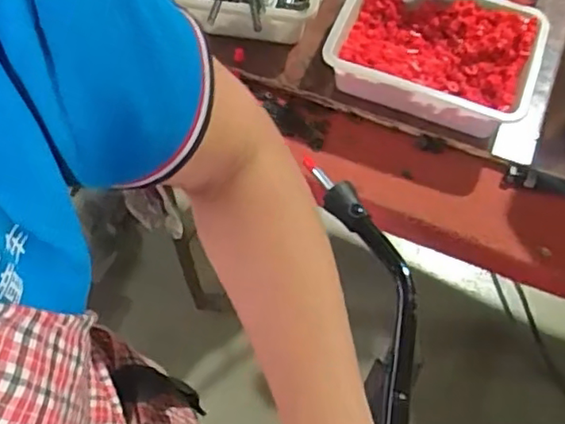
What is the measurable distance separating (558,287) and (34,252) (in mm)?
600

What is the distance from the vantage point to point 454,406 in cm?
136.7

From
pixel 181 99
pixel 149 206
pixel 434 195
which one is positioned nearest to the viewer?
pixel 181 99

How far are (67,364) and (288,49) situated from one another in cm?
60.0

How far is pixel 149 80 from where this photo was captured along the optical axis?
264 mm

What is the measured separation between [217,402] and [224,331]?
154 millimetres

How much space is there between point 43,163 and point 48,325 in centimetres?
6.2

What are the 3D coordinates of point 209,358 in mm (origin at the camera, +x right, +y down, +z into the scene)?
(-167, 328, 1395)

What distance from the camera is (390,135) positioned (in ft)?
2.46

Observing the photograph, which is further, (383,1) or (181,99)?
(383,1)

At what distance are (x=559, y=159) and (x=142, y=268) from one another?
0.96m

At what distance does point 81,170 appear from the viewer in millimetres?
268

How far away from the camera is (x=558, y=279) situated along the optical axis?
677 mm

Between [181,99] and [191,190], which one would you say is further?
[191,190]

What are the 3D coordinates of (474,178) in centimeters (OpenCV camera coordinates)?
(22.3, -4.0, 72.4)

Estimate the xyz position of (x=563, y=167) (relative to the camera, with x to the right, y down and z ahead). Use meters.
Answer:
(0.336, -0.055, 0.750)

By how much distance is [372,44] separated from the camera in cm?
76.1

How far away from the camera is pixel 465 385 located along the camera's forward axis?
1378 mm

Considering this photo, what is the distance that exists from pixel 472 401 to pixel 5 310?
1.33 m

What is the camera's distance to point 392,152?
74.1cm

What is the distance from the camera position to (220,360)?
1390 millimetres

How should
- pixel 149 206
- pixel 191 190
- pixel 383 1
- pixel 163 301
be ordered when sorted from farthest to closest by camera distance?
pixel 163 301 > pixel 149 206 > pixel 383 1 > pixel 191 190
